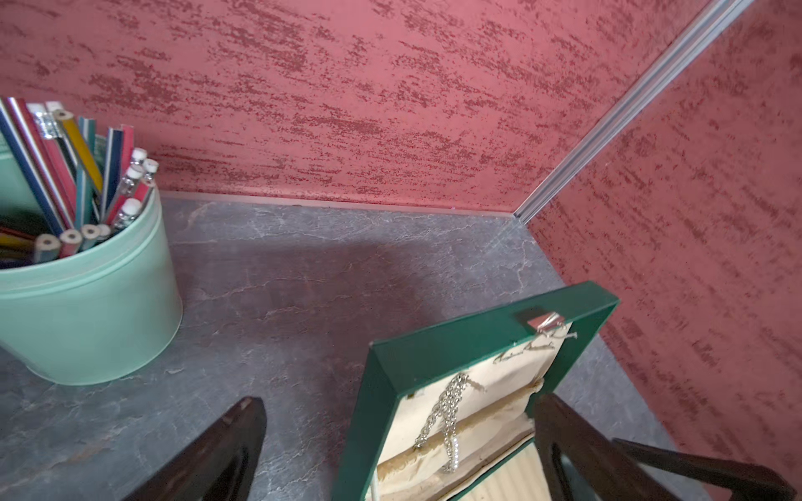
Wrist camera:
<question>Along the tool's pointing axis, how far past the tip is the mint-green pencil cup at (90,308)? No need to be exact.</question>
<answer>7cm</answer>
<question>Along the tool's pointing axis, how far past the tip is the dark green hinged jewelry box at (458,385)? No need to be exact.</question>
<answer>7cm</answer>
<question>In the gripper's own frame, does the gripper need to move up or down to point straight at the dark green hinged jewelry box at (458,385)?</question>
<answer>Down</answer>
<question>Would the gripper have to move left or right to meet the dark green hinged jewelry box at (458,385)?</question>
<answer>Right</answer>
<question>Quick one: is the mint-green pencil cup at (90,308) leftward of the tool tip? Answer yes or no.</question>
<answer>Yes</answer>
